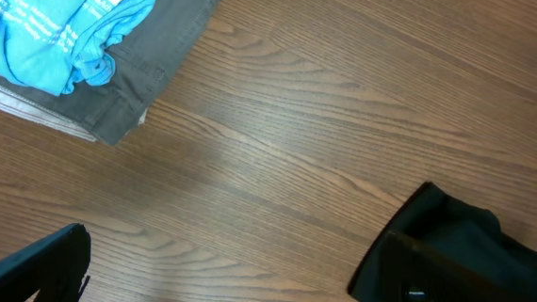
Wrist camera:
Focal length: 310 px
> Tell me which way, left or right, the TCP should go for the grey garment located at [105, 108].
left
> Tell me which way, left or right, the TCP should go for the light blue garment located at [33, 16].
left
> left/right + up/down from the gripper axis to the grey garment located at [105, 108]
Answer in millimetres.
left 130 millimetres, then down 39 millimetres
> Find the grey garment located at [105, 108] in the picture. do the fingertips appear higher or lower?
lower
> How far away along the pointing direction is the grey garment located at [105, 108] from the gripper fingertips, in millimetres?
211 millimetres
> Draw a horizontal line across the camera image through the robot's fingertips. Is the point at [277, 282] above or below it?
below
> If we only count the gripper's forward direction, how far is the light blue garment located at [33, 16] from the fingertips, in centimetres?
22.4 centimetres
